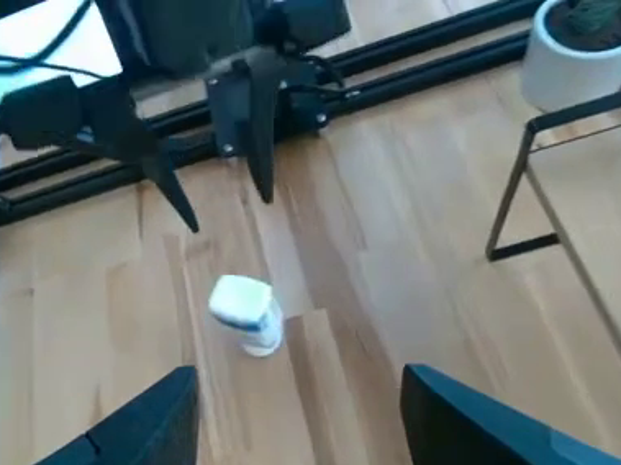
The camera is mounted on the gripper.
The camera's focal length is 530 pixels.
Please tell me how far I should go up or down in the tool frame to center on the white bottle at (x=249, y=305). down by 9.6 cm
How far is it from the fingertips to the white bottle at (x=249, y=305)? 30.2 cm
